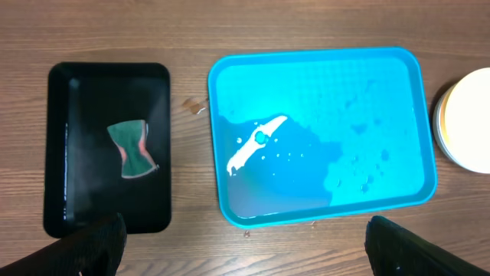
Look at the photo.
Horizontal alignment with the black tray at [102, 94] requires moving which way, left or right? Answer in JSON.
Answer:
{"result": "left"}
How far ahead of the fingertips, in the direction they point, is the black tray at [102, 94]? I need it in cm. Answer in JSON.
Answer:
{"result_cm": 34.3}
